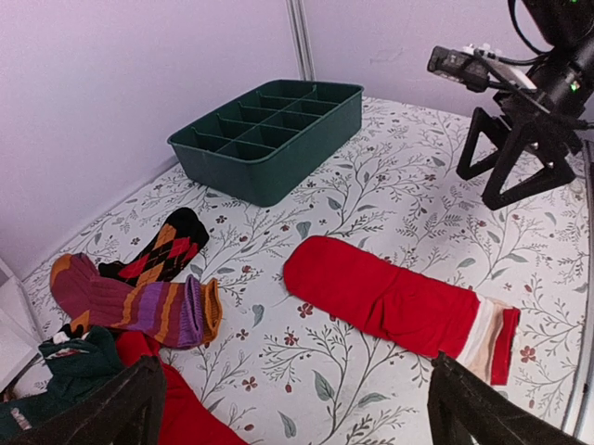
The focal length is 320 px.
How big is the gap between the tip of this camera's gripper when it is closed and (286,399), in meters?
0.182

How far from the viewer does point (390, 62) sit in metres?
0.688

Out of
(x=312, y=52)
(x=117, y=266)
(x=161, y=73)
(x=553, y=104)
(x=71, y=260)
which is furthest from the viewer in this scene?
(x=312, y=52)

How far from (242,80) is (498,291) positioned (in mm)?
687

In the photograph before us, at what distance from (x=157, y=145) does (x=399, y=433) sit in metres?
0.632

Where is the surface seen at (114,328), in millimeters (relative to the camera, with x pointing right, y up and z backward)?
(-191, -118, -286)

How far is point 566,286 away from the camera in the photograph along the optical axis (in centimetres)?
25.6

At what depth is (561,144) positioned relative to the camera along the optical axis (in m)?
0.169

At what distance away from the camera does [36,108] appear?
1.266 ft

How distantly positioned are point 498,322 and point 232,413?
0.251 metres

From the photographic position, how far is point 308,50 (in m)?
0.810

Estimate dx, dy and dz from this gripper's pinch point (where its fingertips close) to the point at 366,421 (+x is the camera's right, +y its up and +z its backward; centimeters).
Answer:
(5.8, -11.3, -12.2)

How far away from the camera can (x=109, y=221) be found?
0.501 meters

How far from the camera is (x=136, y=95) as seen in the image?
1.731 feet

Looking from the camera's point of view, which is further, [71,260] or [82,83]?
[82,83]

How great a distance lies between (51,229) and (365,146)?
1.968 feet

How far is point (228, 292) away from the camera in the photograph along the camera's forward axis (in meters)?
0.343

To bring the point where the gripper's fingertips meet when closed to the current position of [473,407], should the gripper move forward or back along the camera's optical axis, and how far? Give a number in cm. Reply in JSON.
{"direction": "back", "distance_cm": 3.2}

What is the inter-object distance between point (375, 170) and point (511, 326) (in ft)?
1.029

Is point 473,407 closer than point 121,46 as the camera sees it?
Yes

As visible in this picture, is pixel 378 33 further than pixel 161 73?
Yes

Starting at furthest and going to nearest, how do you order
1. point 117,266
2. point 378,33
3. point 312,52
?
point 312,52, point 378,33, point 117,266

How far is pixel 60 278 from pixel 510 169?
1.816ft

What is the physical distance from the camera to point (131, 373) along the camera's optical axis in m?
0.077

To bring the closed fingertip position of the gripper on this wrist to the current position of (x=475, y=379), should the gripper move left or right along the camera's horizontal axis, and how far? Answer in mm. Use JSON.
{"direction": "right", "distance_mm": 50}

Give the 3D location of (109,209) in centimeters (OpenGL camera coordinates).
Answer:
(-36.3, 1.8, -55.2)

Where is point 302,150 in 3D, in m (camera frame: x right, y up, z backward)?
(0.011, 0.097, -0.447)
